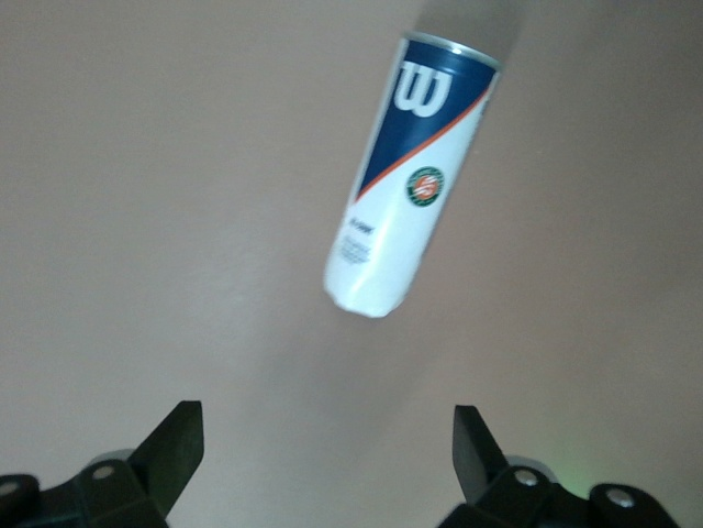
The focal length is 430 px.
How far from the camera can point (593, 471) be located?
0.493m

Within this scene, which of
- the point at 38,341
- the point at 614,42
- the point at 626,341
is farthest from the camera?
the point at 38,341

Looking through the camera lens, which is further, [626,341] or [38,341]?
[38,341]

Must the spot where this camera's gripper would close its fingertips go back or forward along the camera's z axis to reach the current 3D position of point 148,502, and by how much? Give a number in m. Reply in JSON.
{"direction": "back", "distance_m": 0.078}

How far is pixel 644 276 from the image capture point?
39.7 cm

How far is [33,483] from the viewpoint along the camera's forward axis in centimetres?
10.0

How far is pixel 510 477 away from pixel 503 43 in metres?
0.330

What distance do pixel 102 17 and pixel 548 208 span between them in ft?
1.324

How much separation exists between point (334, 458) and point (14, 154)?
45.1cm

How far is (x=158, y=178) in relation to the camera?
38.5 centimetres

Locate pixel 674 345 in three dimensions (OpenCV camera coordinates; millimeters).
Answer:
(321, 77, 423)

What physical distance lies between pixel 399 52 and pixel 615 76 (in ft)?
0.567

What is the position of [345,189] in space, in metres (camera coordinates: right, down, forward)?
(-0.008, -0.070, 0.381)

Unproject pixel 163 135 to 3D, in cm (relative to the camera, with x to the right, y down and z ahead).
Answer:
(-16.8, -11.6, 37.0)

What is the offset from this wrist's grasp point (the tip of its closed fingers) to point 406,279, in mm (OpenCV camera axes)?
(53, -53, 183)

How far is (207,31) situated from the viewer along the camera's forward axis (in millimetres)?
337

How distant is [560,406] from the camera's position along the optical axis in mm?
460

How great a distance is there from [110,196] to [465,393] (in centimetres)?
40.6

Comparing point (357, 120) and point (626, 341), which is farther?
point (626, 341)

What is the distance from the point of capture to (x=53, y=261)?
42.2cm

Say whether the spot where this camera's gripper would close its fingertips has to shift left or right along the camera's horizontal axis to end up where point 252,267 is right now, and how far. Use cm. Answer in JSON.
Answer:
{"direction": "left", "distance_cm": 9.0}

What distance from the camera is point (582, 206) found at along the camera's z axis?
37.5cm

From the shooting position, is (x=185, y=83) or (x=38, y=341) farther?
(x=38, y=341)

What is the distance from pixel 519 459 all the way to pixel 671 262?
0.876ft

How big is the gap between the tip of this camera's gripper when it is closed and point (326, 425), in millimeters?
343

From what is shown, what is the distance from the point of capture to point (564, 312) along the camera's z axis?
1.366ft

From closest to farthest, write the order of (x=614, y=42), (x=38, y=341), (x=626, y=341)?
(x=614, y=42) < (x=626, y=341) < (x=38, y=341)
